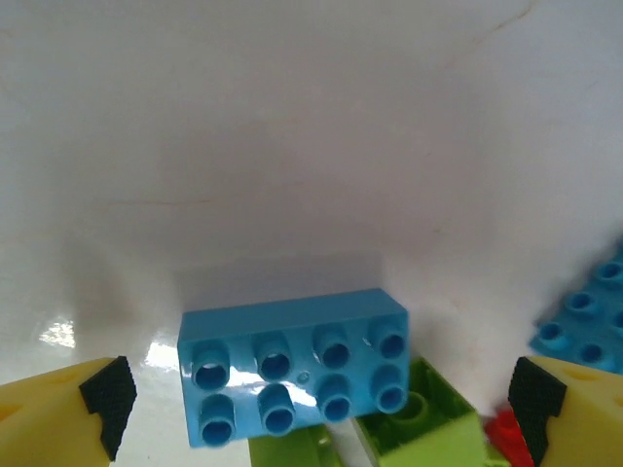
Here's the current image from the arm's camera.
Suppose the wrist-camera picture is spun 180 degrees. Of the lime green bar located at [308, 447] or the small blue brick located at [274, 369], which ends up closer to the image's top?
The lime green bar

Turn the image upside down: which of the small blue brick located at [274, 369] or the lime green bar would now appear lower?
The small blue brick

